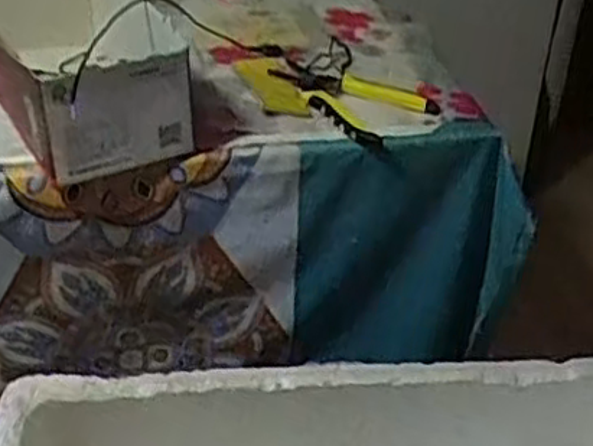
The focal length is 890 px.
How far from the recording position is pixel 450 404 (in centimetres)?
80.4

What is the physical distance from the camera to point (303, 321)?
87.7 cm

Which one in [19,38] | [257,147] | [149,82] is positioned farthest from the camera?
[19,38]

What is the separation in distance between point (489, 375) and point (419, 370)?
2.49 inches

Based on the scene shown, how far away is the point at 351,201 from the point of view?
2.690ft

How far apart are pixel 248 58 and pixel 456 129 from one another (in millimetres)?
222

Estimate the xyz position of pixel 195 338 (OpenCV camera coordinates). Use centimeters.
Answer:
(-9.7, 11.1, 86.4)

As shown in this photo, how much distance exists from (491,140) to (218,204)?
256 millimetres

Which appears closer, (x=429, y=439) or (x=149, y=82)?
(x=149, y=82)

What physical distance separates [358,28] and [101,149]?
378mm

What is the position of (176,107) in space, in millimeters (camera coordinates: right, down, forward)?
(-96, -93, 723)

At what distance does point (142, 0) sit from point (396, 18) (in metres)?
0.329

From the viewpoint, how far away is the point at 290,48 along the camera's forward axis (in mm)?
923

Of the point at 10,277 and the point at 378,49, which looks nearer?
the point at 10,277

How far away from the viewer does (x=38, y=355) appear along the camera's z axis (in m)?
0.834

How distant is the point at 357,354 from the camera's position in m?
0.897

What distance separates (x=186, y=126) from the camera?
2.426ft

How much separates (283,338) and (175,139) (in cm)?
24.5

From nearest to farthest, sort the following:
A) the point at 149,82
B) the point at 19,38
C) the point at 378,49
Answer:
the point at 149,82 → the point at 19,38 → the point at 378,49

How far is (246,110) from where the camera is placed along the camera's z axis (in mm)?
818

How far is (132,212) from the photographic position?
30.21 inches

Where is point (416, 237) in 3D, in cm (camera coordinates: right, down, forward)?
(11.4, 1.4, 84.9)

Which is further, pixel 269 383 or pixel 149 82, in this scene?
pixel 269 383
